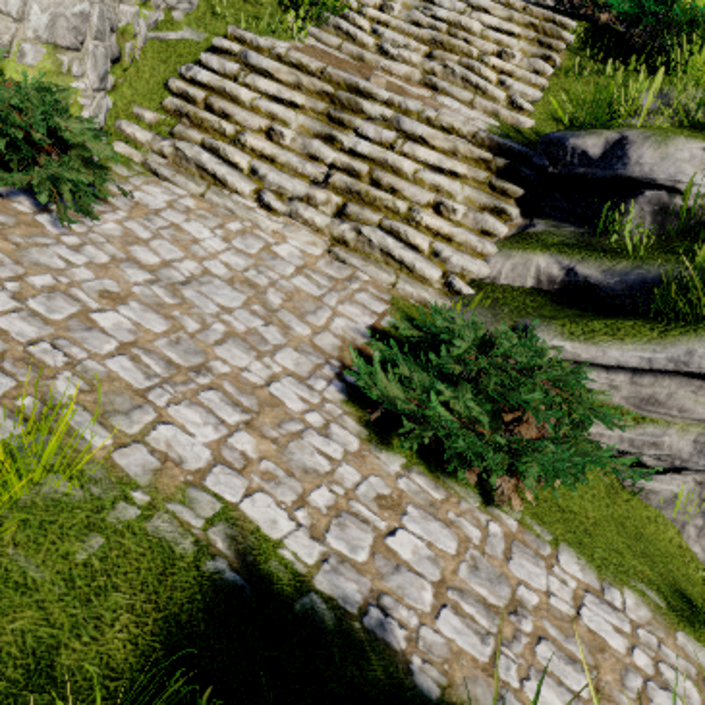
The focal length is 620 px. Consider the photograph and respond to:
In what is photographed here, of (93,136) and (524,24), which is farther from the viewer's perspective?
(524,24)

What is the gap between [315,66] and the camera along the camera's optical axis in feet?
29.4

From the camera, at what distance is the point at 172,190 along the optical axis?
7254 millimetres

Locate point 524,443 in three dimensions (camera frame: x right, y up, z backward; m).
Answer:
(1.38, -0.77, -5.38)

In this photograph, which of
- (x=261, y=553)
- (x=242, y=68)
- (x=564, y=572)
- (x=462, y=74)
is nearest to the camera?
(x=261, y=553)

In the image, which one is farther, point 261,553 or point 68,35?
point 68,35

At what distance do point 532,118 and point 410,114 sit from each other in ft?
8.43

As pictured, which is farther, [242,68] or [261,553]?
[242,68]

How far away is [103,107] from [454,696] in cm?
688

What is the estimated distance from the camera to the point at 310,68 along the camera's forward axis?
9.00m

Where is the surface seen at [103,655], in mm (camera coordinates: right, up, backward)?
(-1092, -1333, -2490)

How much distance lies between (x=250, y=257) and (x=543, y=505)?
148 inches

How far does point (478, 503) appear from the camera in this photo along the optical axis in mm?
5034

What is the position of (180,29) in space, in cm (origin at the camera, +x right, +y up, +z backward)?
(-254, 465, -901)

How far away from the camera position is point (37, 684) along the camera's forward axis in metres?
2.24

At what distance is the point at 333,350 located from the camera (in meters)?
5.96

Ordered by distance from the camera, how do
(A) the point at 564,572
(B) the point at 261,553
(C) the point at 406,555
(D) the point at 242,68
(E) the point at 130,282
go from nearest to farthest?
1. (B) the point at 261,553
2. (C) the point at 406,555
3. (A) the point at 564,572
4. (E) the point at 130,282
5. (D) the point at 242,68

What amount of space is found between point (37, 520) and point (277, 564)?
135 centimetres

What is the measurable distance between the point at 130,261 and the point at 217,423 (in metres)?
2.19

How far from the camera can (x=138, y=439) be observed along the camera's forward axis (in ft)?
12.2

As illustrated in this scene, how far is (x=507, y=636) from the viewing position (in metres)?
3.93

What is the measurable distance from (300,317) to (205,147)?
3103 millimetres

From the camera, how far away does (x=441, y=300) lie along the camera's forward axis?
23.8ft
